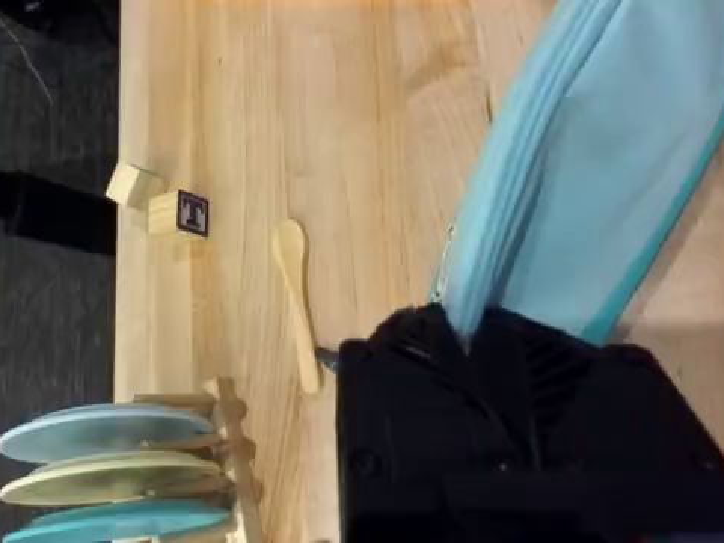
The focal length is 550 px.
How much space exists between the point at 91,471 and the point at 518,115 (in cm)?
24.1

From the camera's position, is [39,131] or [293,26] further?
[39,131]

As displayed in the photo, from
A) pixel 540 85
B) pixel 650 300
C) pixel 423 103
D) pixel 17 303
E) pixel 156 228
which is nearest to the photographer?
pixel 540 85

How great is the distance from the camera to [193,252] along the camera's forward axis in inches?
15.62

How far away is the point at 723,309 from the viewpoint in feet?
0.77

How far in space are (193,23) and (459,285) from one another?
370 mm

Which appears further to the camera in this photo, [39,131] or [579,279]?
[39,131]

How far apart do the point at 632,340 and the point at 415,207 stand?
128mm

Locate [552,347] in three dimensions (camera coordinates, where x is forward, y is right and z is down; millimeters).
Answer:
(169, 57, 23)

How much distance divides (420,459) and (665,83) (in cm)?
15.9

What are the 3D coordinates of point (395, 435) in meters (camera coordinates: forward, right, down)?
(0.130, 0.008, 0.039)

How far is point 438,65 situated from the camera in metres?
0.32

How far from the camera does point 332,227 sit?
338 mm

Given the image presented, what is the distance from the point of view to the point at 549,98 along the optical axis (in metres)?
0.19

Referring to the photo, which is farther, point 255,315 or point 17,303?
point 17,303

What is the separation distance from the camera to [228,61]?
413 mm

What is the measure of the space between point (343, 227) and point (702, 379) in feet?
0.64

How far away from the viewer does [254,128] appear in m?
0.39

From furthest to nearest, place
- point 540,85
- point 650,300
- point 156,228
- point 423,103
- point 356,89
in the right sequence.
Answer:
point 156,228
point 356,89
point 423,103
point 650,300
point 540,85

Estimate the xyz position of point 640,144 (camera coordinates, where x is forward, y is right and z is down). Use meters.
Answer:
(0.198, 0.097, -0.044)

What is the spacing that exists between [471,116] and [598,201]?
0.12 meters

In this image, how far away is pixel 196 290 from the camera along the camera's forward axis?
0.39 meters

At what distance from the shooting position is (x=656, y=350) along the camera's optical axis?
243 millimetres
